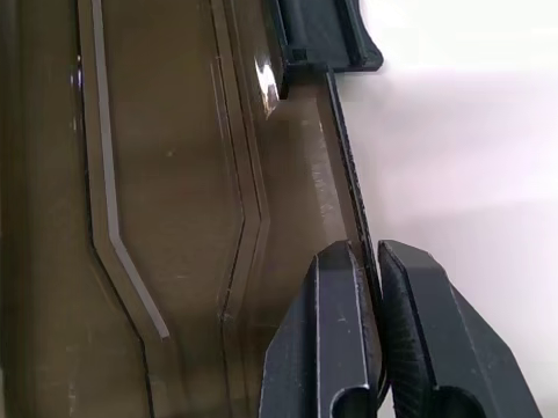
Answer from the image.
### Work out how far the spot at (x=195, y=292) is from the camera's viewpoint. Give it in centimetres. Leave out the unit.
9.8

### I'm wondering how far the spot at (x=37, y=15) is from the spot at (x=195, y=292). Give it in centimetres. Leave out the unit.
8.1

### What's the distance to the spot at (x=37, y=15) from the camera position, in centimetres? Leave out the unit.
11.9

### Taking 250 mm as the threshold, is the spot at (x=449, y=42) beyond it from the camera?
no

